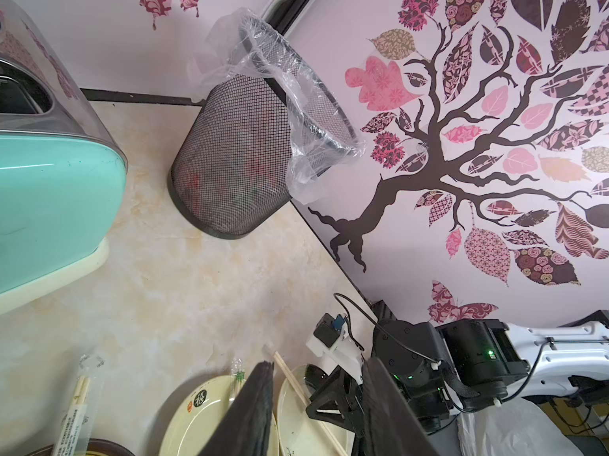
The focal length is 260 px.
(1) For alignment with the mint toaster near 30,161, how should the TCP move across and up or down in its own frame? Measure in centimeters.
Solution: left 17.0 centimeters, up 5.0 centimeters
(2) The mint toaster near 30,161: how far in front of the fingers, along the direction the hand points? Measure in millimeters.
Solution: 94 millimeters
